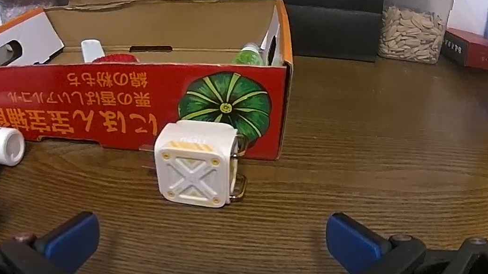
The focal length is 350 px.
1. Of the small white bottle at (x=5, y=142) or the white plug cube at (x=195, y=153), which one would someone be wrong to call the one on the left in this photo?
the white plug cube
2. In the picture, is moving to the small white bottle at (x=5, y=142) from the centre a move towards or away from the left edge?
towards
